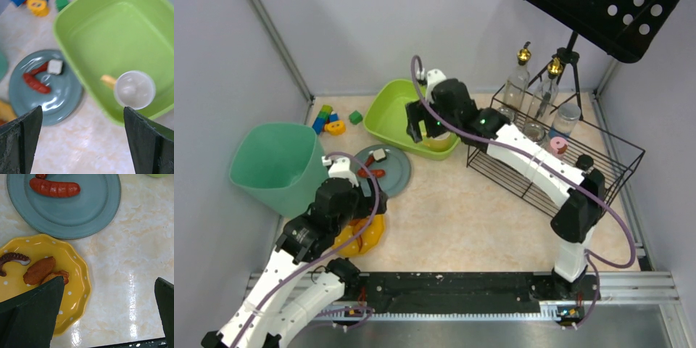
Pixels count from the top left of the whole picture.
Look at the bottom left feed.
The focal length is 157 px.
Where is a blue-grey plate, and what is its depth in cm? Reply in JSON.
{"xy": [71, 214], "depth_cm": 32.2}
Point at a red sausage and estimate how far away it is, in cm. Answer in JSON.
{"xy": [54, 187], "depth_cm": 29.3}
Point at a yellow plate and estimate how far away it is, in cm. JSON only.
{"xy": [74, 268], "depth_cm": 31.9}
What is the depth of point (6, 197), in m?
0.303
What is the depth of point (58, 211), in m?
0.316
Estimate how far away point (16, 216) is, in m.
0.305
